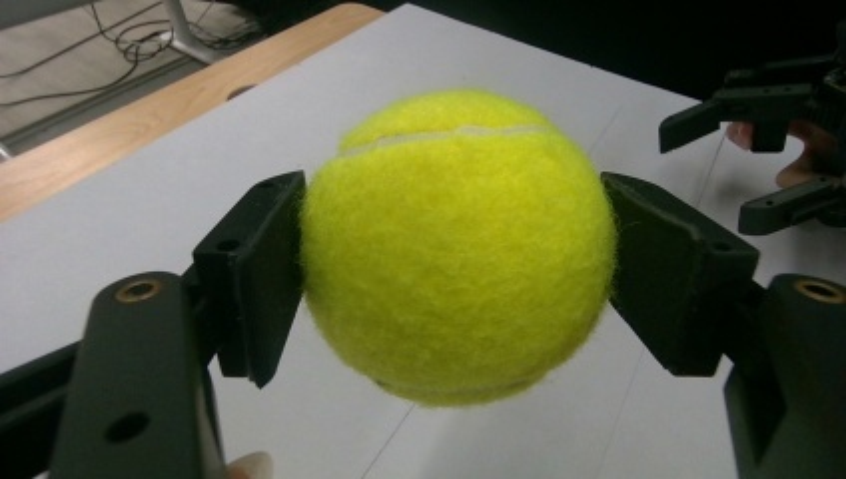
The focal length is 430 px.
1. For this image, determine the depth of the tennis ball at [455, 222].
Roughly 77 millimeters.
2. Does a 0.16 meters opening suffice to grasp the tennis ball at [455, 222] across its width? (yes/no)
Yes.
